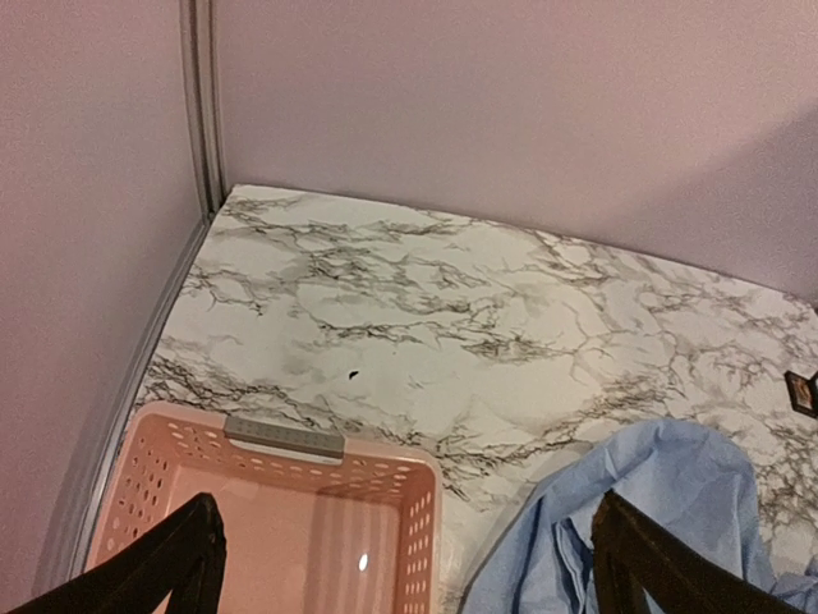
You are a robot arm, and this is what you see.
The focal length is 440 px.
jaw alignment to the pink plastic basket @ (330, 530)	2 inches left, 8 inches down
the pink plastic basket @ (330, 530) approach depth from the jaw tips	5 inches
